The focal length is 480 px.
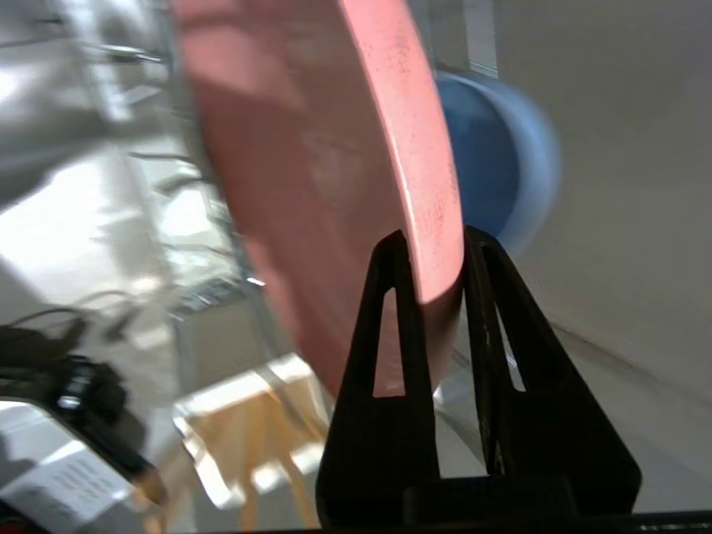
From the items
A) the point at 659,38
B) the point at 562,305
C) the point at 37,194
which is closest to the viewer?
the point at 659,38

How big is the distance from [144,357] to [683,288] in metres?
0.762

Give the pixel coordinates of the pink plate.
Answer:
(324, 170)

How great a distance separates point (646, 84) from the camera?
1.085 ft

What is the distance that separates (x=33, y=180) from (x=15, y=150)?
0.145 feet

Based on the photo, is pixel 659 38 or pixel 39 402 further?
pixel 39 402

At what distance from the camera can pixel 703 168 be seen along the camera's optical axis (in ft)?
1.019

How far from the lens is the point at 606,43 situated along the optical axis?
35.1 cm

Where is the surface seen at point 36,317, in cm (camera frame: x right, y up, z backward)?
(-49.1, -7.9, -78.9)

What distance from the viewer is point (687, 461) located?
38.6 cm

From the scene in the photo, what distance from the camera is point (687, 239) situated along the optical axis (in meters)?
0.335

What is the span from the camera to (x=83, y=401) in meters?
0.632

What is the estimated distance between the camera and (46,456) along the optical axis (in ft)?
1.944

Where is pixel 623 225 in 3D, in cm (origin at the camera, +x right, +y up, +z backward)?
(22.3, 3.5, -38.4)

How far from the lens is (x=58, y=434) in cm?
59.1

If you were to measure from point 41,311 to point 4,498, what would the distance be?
0.290m

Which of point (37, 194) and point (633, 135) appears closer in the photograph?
point (633, 135)

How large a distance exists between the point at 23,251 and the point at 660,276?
2.726 feet
